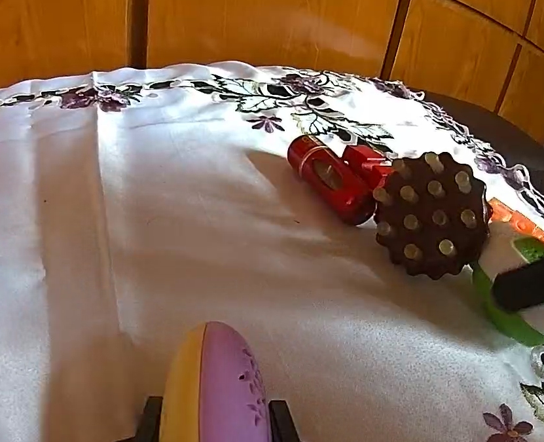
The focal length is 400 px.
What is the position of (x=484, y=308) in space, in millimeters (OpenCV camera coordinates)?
(114, 40, 189)

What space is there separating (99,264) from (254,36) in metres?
0.430

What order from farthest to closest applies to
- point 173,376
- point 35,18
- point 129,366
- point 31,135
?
point 35,18 > point 31,135 > point 129,366 > point 173,376

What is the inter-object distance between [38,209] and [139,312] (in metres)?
0.089

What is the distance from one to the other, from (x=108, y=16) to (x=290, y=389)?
0.439 m

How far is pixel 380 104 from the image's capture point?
42.9cm

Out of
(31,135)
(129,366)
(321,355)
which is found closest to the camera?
(129,366)

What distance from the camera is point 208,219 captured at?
20.1 centimetres

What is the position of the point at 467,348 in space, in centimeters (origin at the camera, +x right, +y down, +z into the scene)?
(9.3, 5.3, 16.5)

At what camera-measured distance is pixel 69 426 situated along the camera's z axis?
3.89 inches

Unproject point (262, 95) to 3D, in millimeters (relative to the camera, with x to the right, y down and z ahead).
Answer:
(-6, -120, 370)

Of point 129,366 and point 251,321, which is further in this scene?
point 251,321

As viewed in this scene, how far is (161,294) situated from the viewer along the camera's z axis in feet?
0.502

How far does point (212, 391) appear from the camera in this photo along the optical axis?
0.083 metres

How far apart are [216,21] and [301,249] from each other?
38.2cm

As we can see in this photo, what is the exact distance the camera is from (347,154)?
0.243 m

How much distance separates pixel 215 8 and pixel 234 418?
19.06 inches

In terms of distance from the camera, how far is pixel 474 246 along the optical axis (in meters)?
0.178

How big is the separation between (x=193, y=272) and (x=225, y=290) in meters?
0.017

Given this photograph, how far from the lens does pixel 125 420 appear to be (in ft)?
0.346

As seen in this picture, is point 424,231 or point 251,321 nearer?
point 251,321

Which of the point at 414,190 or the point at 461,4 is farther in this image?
the point at 461,4

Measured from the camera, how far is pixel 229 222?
7.99 inches
